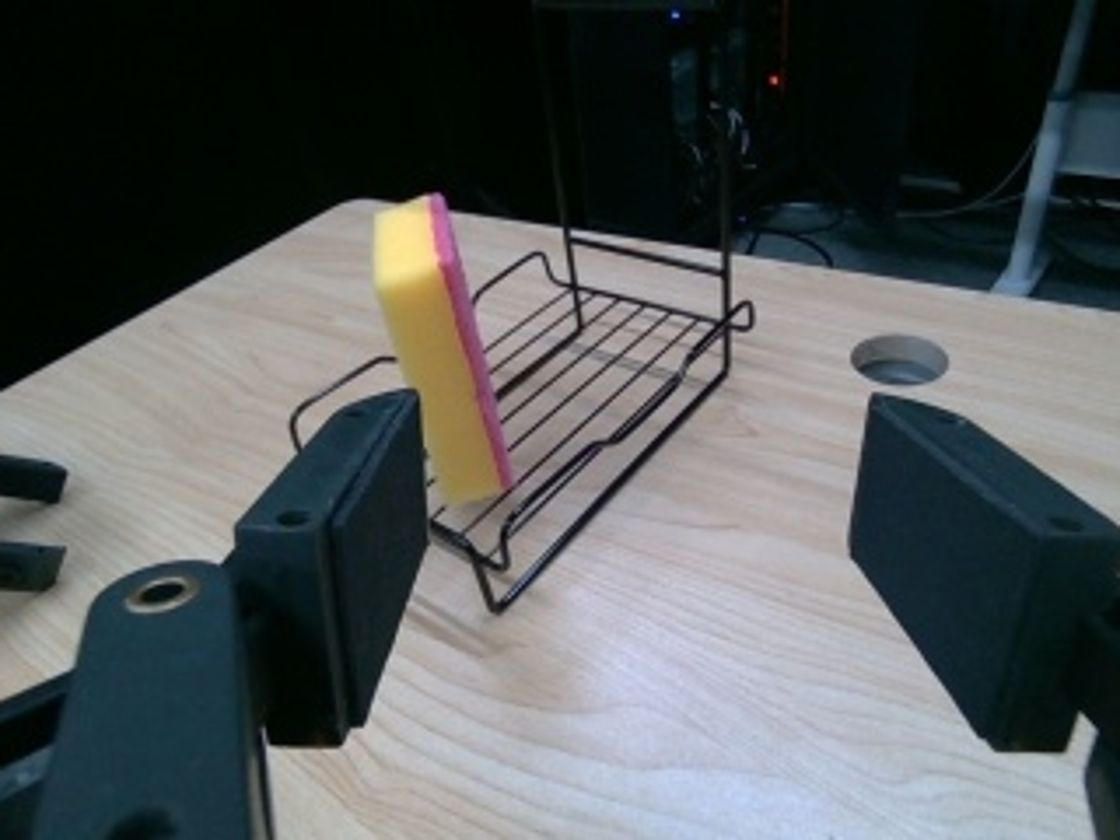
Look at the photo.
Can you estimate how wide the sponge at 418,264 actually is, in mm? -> Roughly 29 mm
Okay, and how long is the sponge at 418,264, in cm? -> Roughly 12.2 cm
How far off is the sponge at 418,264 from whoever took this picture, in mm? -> Roughly 261 mm
